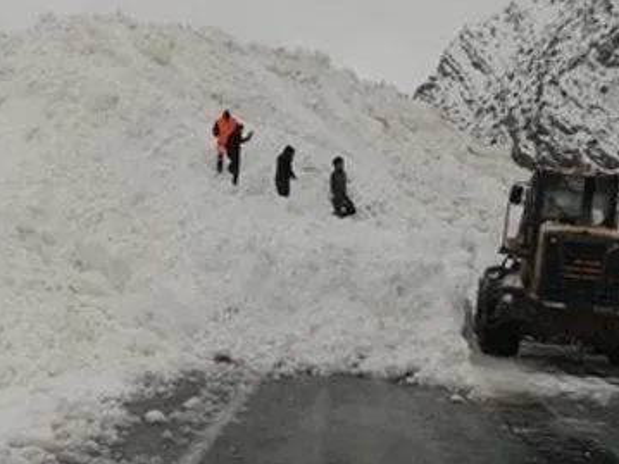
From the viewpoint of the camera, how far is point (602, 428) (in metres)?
11.2

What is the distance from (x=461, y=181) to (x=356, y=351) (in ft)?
58.9

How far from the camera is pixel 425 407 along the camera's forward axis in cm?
1191

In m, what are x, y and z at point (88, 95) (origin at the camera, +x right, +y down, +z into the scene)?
(-4.72, -2.92, 26.66)

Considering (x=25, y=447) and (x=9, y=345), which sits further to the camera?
(x=9, y=345)

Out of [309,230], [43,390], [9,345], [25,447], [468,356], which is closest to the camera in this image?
[25,447]

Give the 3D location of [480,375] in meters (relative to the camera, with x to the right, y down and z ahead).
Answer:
(1.95, 1.64, 14.37)

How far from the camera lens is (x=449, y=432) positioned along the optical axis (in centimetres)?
1052

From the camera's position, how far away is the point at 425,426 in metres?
10.7

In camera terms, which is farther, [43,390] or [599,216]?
[599,216]

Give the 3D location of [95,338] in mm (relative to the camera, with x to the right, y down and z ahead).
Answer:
(-2417, 1209, 14070)

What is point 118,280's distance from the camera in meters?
17.7

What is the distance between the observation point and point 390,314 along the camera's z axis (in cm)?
1668

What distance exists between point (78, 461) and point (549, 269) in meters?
8.83

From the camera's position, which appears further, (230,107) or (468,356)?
(230,107)

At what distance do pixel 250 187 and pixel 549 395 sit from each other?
11711 mm

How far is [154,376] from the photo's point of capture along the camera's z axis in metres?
12.5

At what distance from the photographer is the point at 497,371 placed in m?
14.9

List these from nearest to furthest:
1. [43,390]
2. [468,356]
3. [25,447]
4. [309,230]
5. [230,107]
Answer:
[25,447]
[43,390]
[468,356]
[309,230]
[230,107]

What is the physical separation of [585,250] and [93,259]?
22.4ft

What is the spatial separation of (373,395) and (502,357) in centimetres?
406

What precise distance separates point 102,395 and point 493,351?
22.4 feet

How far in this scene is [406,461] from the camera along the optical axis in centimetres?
905
